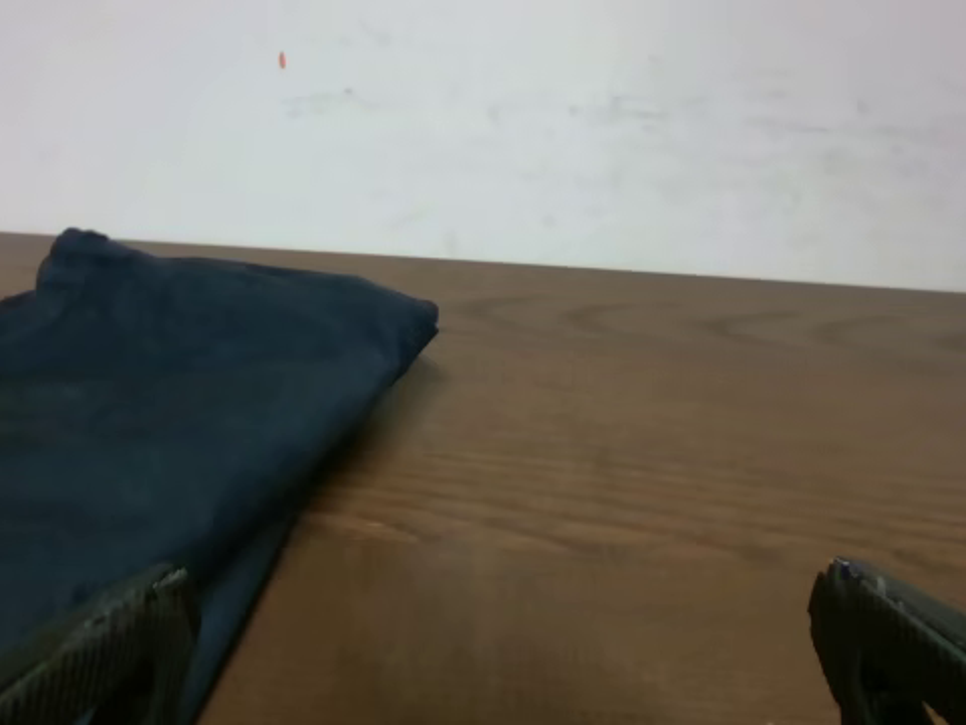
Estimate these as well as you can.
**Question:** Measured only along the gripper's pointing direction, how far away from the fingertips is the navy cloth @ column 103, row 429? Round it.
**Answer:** About 6 in.

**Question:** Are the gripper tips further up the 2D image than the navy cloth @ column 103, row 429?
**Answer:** Nope.

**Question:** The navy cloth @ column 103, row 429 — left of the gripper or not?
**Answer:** Yep.

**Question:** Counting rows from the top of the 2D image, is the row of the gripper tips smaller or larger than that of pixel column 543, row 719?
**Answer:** Smaller.

